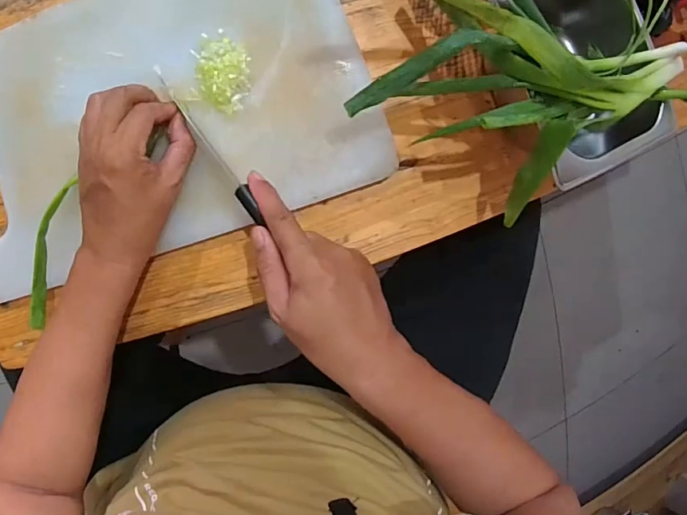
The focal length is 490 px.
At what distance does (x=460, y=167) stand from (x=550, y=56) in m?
0.153

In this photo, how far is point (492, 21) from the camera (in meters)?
0.321

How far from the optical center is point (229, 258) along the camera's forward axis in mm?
409

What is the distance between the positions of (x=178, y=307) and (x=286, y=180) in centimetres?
14.5

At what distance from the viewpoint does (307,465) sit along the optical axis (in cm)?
33.4

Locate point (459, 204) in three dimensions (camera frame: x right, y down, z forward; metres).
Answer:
(0.108, -0.046, 0.443)

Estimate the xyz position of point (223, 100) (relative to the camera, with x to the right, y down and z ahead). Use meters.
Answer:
(-0.096, -0.128, 0.378)

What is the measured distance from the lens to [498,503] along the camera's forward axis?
0.358 meters

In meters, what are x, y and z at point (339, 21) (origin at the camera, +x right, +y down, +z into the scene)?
(0.004, -0.200, 0.390)

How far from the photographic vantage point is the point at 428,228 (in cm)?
43.9

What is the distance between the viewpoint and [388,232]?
43.2cm

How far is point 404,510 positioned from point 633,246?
1.220 meters

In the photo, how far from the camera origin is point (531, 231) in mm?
550

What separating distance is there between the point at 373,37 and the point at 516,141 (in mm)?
168

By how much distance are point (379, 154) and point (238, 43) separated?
151mm

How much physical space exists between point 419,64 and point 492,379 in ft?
1.221

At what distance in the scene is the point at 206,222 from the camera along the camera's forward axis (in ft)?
1.282

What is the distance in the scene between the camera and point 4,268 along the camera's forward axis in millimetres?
368
